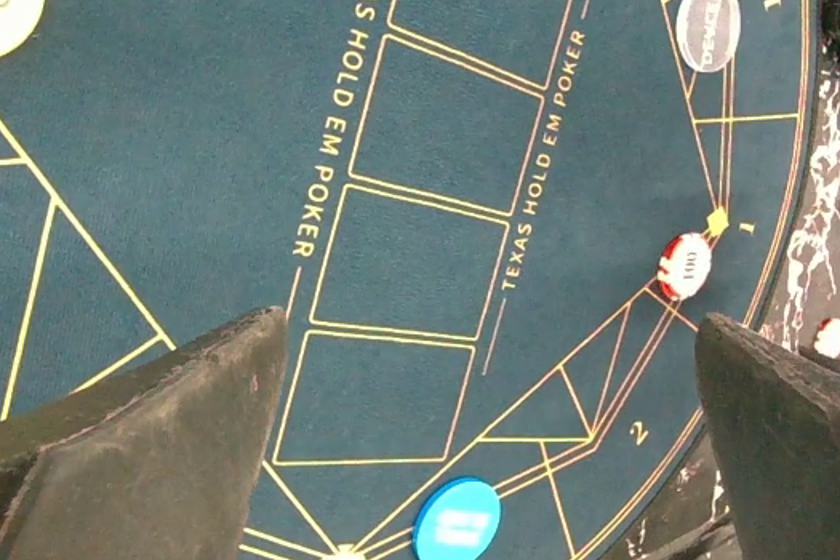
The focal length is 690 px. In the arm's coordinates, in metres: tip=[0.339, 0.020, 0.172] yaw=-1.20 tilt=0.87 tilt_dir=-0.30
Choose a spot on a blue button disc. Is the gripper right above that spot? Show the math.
Blue button disc: pixel (461, 511)
Where the gripper would land: (260, 215)
Gap right in the image: about 0.089 m
Gap up in the image: about -0.162 m
Image right, in the arm's axes = (cos(yaw), sin(yaw)) = (cos(-1.20), sin(-1.20)) = (0.362, -0.932)
Image up, in the arm's axes = (-sin(yaw), cos(yaw)) = (0.932, 0.362)
Move = gap right * image right + gap up * image up = 0.089 * (0.362, -0.932) + (-0.162) * (0.932, 0.362) = (-0.119, -0.142) m
Target = tip + move = (0.339, 0.020) + (-0.119, -0.142) = (0.220, -0.122) m
Length of the move = sqrt((-0.119)^2 + (-0.142)^2) = 0.185 m
Lined up (within 0.02 m)? 0.185 >= 0.02, so no
